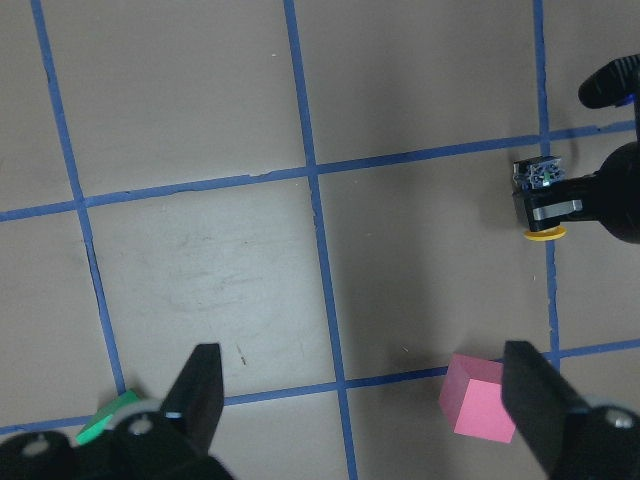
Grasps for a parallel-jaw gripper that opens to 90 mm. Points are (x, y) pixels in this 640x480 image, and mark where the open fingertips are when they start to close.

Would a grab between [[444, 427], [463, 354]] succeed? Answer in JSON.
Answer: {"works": true}

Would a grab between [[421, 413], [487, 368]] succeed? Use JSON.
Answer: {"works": false, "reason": "slips"}

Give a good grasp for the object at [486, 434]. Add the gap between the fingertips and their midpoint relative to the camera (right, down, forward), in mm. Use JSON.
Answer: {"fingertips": [[440, 390], [508, 399]], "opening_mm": 73, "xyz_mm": [154, 164, 490]}

